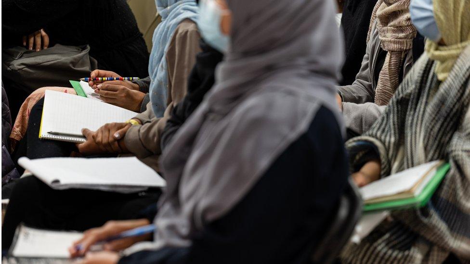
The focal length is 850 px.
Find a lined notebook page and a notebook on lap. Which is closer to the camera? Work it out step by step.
Lined notebook page: pixel (93, 172), depth ≈ 170.7 cm
Notebook on lap: pixel (76, 116), depth ≈ 215.8 cm
Comparison: 170.7 < 215.8
Answer: lined notebook page
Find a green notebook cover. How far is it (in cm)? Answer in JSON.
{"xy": [412, 200], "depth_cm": 142.5}
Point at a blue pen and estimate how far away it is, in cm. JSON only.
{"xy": [127, 234], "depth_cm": 145.1}
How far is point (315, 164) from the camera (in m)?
1.302
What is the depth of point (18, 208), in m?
1.658
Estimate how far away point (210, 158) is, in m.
1.347
